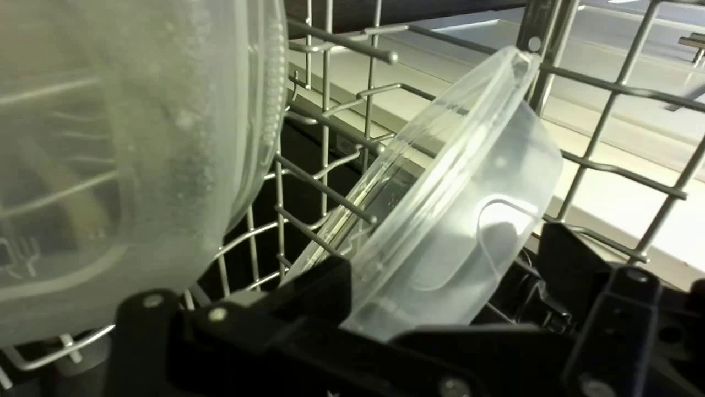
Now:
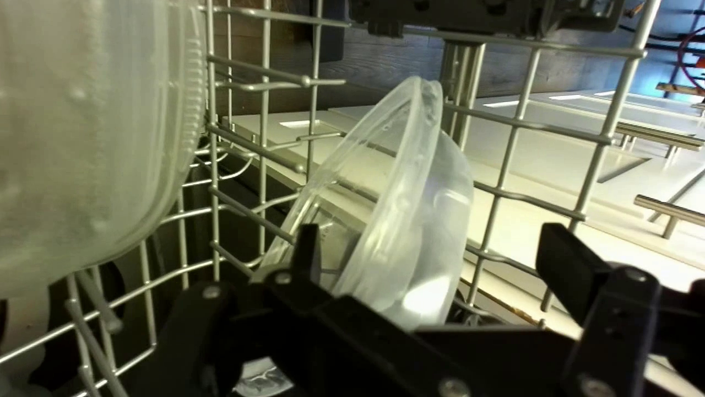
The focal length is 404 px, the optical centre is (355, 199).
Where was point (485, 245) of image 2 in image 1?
[568, 202]
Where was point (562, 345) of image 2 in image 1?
on the gripper
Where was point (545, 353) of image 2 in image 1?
on the gripper
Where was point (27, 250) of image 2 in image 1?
[120, 250]
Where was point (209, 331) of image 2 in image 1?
on the gripper
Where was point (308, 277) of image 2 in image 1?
on the gripper
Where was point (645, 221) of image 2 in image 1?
out of view
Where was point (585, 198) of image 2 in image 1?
[698, 163]
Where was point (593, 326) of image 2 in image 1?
on the gripper
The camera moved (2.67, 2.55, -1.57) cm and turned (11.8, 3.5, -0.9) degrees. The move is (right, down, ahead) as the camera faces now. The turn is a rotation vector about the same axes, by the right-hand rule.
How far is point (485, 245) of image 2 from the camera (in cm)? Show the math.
In image 1: (568, 202)
Lens distortion: small
Without the rotation = (568, 202) rotated by (-11.8, -3.5, 0.9) degrees = (541, 288)
Shift in x = 541 - 485 = 56 px
Pixels from centre = 541 - 355 = 186 px
Depth = (focal length * move right - pixels from centre * move ahead) / shift = (404 * 2.67 - 186 * (-1.57)) / 56 = (1078.68 - (-292.02)) / 56 = 1370.7 / 56 = 24.5 cm
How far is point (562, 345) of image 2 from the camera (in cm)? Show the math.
In image 1: it moves with the camera, so can't triangulate
Depth ≈ 9.2 cm
